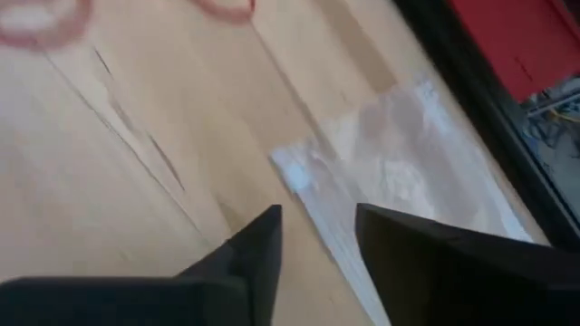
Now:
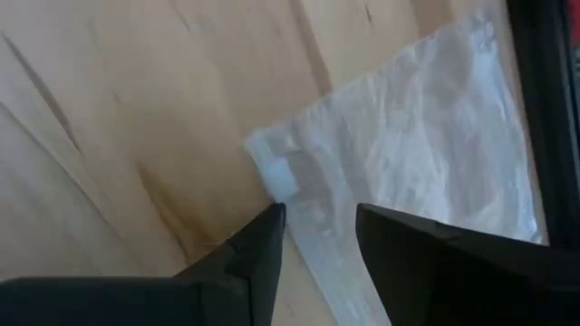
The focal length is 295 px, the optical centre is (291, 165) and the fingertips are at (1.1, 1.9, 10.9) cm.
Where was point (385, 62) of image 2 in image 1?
[353, 111]
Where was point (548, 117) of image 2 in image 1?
[498, 137]
